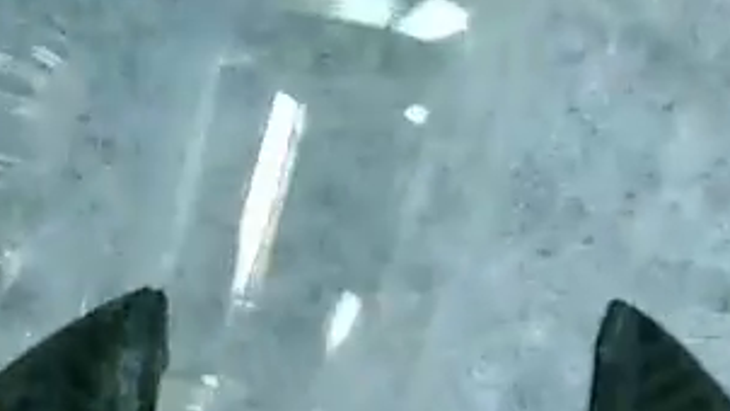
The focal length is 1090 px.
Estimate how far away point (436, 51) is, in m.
0.14
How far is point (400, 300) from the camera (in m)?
0.15
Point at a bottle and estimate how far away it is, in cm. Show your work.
Location: (300, 274)
Endpoints: (188, 184), (417, 233)
Apparent span = √((417 − 188)² + (233 − 184)²) = 234 px
Physical span ≈ 3.3 cm
Distance = focal length × physical span ÷ apparent span = 1090 × 3.3 ÷ 234 = 15.4 cm
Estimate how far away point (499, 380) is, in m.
0.16
